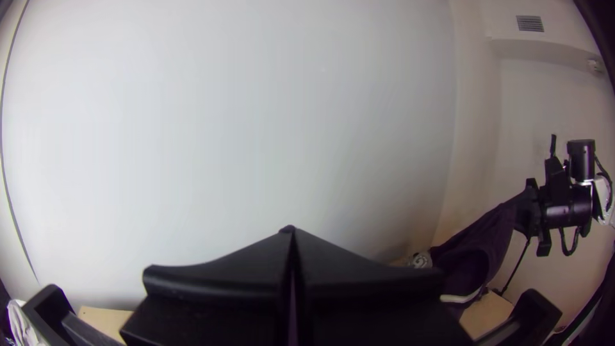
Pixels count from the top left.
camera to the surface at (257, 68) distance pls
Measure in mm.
480 millimeters
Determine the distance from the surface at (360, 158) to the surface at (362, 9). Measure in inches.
19.7 inches
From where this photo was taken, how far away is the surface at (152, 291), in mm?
37 millimeters
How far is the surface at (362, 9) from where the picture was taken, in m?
0.537 meters
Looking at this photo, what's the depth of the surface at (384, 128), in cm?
67.0 centimeters
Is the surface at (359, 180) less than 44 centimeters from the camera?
no
